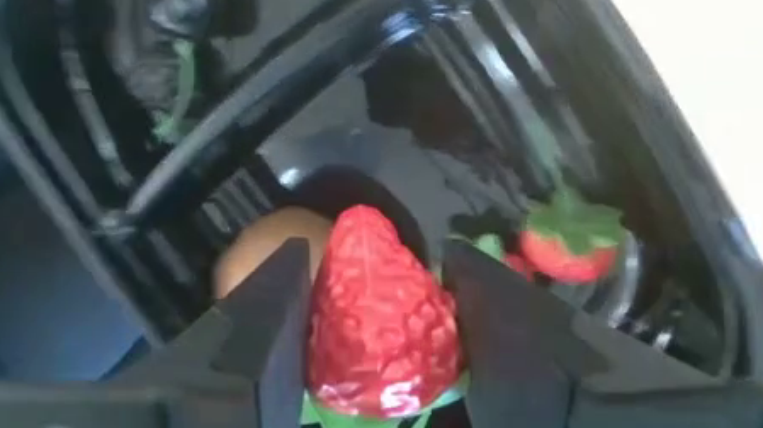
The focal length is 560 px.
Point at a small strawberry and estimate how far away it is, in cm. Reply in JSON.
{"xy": [571, 235], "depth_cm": 14.6}
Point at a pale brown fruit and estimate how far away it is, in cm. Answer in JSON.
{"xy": [289, 223], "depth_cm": 17.3}
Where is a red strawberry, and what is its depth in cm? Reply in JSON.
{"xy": [383, 359], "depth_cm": 8.6}
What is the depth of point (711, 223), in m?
0.111
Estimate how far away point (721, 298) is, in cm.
11.6
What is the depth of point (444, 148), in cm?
17.2
